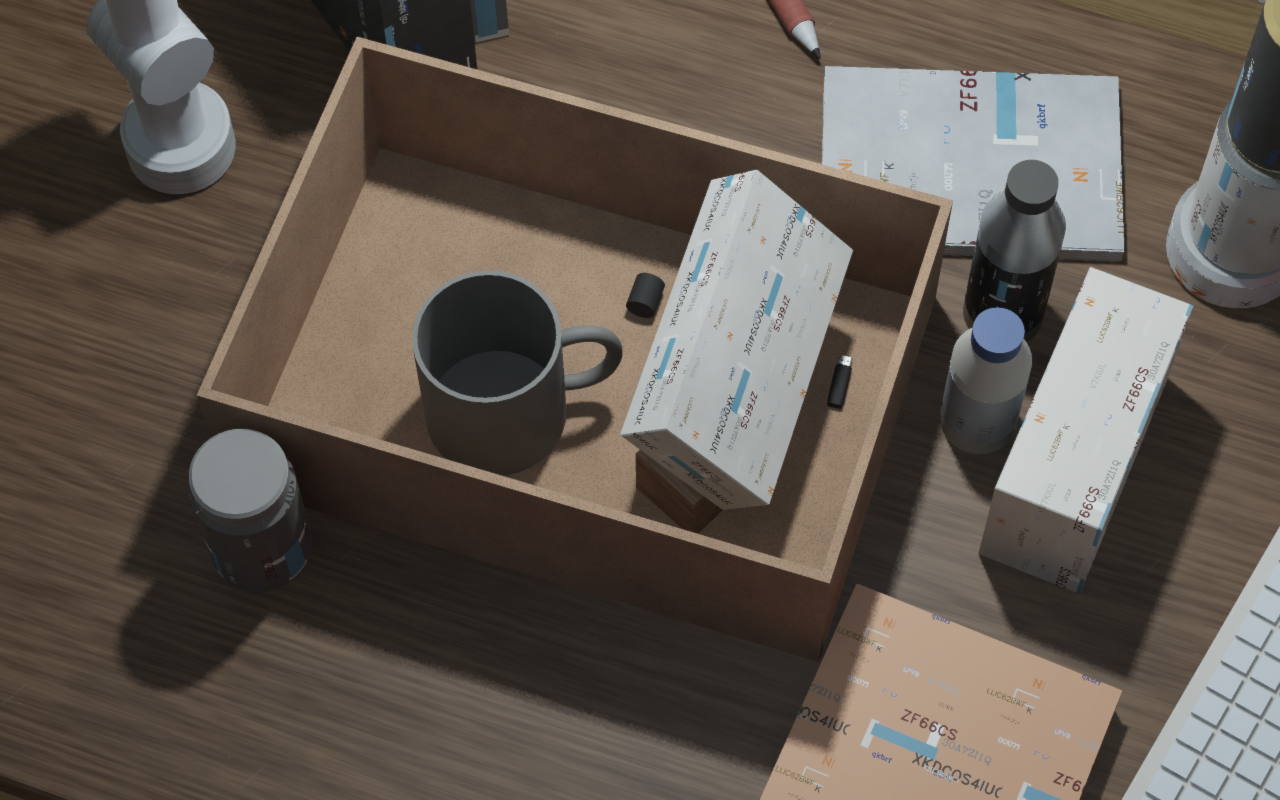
What's the range from the camera to the plug near column 840, row 382? No need to be exact. Answer in a sentence.
The depth at the plug near column 840, row 382 is 1.7 m.

What distance separates the bottle near column 1017, row 247 from the camera? No need to be exact. Answer in a sentence.
The bottle near column 1017, row 247 has a depth from the camera of 1.7 m.

Report the depth value at the book near column 982, row 141. No need to be exact. Answer in a sentence.
From where the picture was taken, the book near column 982, row 141 is about 1.8 m away.

Depth estimate for the spot at column 1127, row 347, please. No need to be exact. Answer in a sentence.
The distance between the lens and the spot at column 1127, row 347 is 1.6 m.

how far away is the box near column 738, row 342 from the camera in this shot
No need to be exact. Answer in a sentence.
By my estimate, the box near column 738, row 342 is 1.6 m from the camera.

